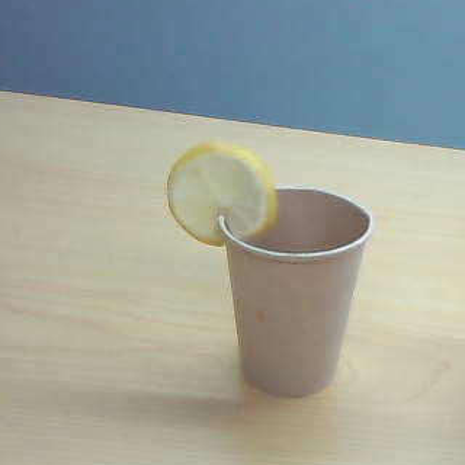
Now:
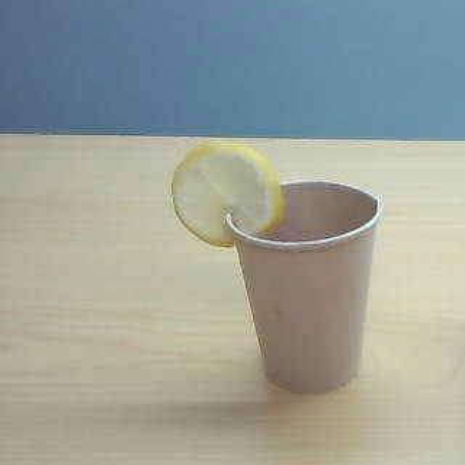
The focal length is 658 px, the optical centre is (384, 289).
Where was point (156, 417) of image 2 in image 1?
[129, 406]
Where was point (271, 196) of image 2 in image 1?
[265, 203]
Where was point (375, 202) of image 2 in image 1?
[367, 217]
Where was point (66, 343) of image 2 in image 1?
[44, 320]
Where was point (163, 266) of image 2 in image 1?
[149, 250]
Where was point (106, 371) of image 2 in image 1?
[83, 353]
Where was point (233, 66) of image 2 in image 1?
[238, 50]
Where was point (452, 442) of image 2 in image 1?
[417, 460]
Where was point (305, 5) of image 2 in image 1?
out of view
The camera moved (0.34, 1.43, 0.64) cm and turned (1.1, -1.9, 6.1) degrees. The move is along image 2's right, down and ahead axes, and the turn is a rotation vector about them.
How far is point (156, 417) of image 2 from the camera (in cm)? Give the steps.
In image 1: (129, 406)
Lens distortion: small
Without the rotation = (129, 406) rotated by (-1.1, 1.9, -6.1) degrees = (167, 443)
Parallax in y = 443 - 417 = 26 px
Pixels from centre = 443 - 289 = 154 px
Depth = (focal length * move down - pixels from centre * move ahead) / parallax = (658 * 1.43 - 154 * 0.64) / 26 = (940.94 - 98.56) / 26 = 842.38 / 26 = 32.4 cm
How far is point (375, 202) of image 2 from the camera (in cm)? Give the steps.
In image 1: (367, 217)
Lens distortion: small
Without the rotation = (367, 217) rotated by (-1.1, 1.9, -6.1) degrees = (382, 231)
Parallax in y = 231 - 202 = 29 px
Pixels from centre = 231 - 289 = -58 px
Depth = (focal length * move down - pixels from centre * move ahead) / parallax = (658 * 1.43 - (-58) * 0.64) / 29 = (940.94 - (-37.12)) / 29 = 978.06 / 29 = 33.7 cm
